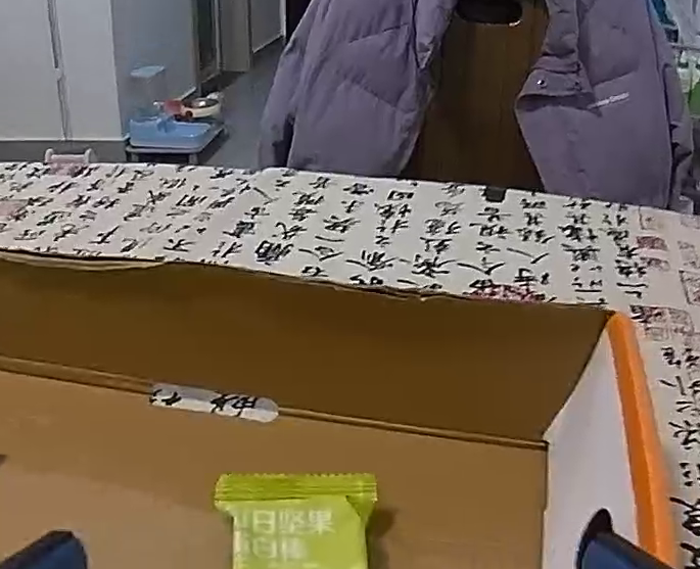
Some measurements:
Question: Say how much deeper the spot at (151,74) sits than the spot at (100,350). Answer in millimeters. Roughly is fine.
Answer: Approximately 2558mm

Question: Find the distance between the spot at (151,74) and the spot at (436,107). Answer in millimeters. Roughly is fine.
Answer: Approximately 2099mm

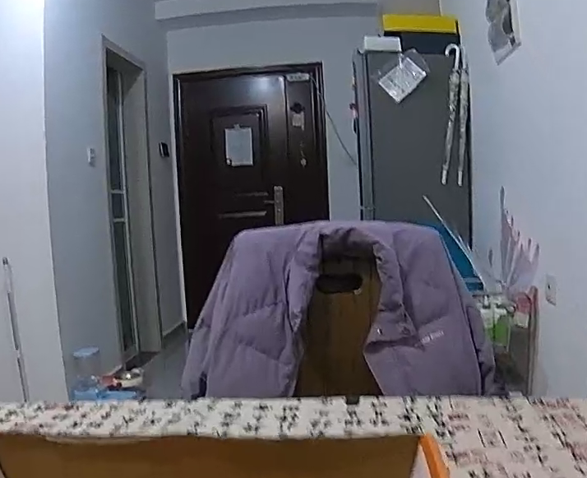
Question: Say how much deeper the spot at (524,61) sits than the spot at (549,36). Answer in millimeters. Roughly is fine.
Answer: Approximately 276mm

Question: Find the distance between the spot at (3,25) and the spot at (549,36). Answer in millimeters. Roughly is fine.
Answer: Approximately 2379mm

